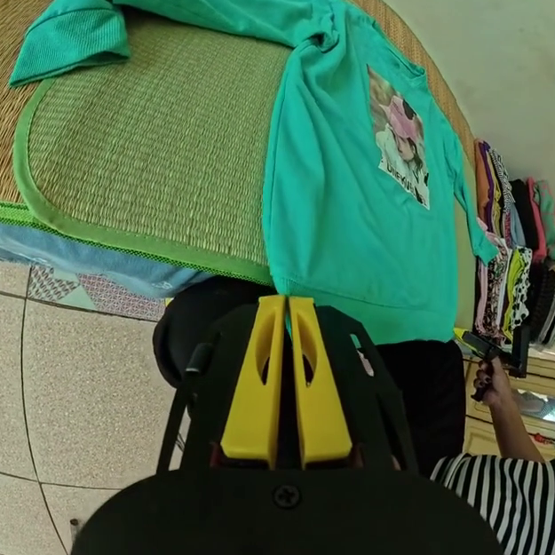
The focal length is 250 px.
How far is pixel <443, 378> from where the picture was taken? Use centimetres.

About 51.1 cm

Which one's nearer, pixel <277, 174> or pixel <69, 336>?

Pixel <277, 174>

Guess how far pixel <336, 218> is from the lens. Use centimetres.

About 32.4 cm

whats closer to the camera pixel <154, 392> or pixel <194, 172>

Pixel <194, 172>

